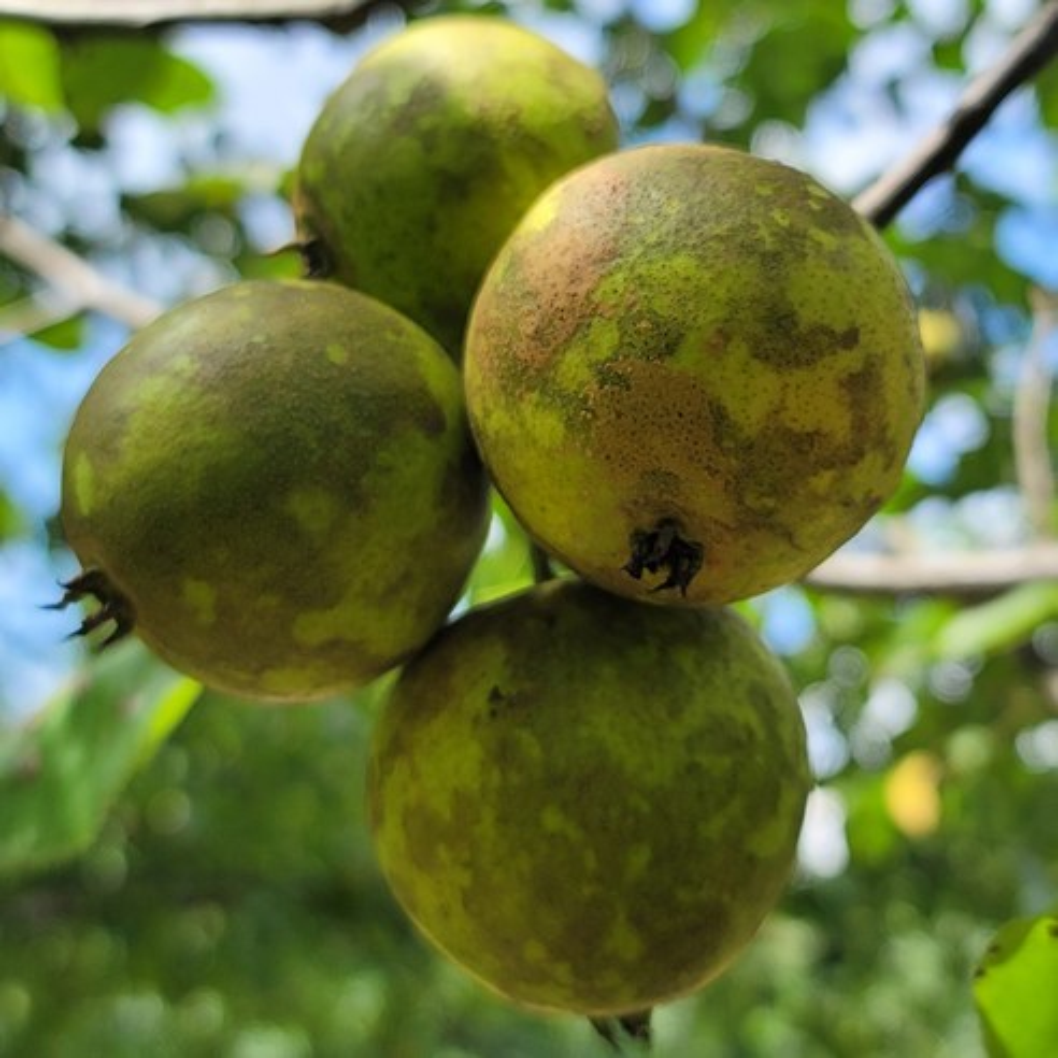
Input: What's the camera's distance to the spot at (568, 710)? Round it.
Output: 25 cm.
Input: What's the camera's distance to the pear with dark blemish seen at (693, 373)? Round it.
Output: 22 cm.
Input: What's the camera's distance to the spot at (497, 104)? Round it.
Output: 28 cm.
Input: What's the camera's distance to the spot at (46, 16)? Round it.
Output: 33 cm.
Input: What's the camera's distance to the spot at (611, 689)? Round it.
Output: 26 cm.
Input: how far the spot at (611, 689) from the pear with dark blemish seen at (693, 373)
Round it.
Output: 5 cm.
